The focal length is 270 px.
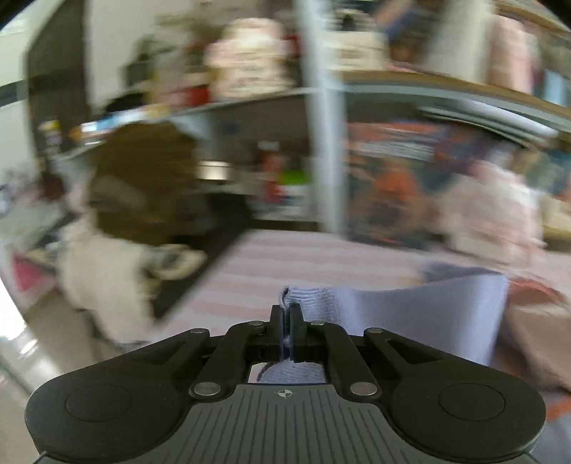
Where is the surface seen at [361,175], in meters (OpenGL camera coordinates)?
(0.142, 0.135, -0.481)

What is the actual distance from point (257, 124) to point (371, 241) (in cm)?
54.4

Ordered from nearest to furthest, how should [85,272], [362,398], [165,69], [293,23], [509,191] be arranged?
[362,398] < [509,191] < [293,23] < [85,272] < [165,69]

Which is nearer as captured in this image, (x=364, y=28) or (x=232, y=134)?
(x=364, y=28)

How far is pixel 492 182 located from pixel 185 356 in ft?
1.66

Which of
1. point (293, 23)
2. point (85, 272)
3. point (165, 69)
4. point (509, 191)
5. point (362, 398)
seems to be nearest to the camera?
point (362, 398)

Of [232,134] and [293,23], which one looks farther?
[232,134]

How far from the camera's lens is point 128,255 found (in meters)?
0.43

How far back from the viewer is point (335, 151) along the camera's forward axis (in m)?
0.48

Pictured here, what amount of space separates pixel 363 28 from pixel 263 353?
563 millimetres

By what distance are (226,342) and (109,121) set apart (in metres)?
0.96

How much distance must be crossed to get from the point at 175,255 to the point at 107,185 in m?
0.18

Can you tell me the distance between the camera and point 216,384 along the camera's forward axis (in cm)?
6.0

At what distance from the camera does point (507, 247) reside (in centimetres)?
36.6

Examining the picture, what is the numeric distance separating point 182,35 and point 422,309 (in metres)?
0.90

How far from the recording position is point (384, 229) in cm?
48.0

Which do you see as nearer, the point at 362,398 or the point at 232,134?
the point at 362,398

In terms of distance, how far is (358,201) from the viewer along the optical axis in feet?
1.63

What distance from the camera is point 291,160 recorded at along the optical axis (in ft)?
2.33

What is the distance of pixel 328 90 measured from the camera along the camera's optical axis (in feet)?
1.40

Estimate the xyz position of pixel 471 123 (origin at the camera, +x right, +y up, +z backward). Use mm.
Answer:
(370, 245, -396)

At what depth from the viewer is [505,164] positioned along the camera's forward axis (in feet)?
1.42

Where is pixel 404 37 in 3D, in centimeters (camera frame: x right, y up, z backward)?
(24.1, 42.5, -37.9)
